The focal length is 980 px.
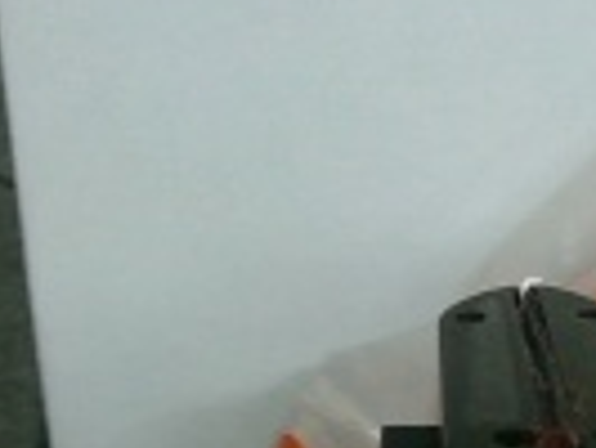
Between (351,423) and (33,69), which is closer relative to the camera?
(351,423)

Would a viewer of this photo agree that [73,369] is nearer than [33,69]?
Yes

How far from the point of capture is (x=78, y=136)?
17.7 cm

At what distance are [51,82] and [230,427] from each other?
0.077 metres

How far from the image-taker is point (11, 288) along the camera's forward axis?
99.2cm

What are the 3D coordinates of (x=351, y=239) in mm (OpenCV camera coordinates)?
(9, 3, 159)

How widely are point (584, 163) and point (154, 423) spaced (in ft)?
0.270

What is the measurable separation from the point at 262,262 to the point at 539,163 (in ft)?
0.164

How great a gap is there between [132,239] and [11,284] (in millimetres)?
870

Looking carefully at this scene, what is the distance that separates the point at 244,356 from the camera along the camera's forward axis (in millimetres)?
148

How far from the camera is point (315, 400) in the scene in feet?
0.464

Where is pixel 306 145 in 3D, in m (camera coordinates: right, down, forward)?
(0.002, -0.013, 0.171)

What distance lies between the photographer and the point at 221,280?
0.156m

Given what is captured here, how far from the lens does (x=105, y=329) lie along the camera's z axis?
6.07 inches

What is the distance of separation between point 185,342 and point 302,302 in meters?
0.019

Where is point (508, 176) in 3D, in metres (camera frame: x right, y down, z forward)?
(0.036, -0.008, 0.163)

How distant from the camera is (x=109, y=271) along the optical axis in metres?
0.160

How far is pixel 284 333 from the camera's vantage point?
5.90 inches

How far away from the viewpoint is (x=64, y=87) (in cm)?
18.3

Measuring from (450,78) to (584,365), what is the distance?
9.7 centimetres
